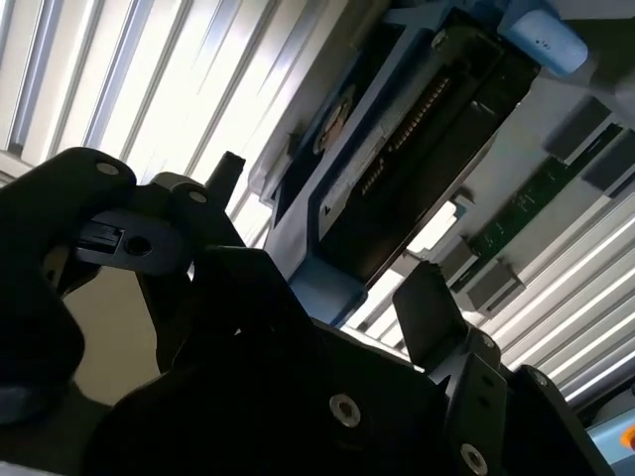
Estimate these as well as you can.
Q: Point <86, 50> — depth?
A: around 22.2 centimeters
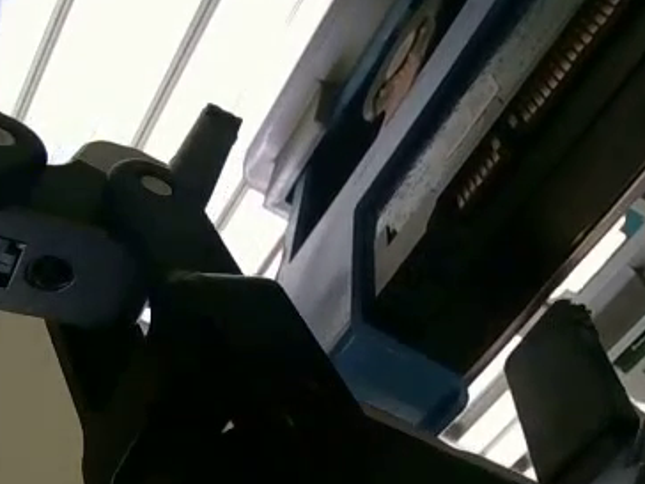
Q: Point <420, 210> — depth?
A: around 10.1 centimeters
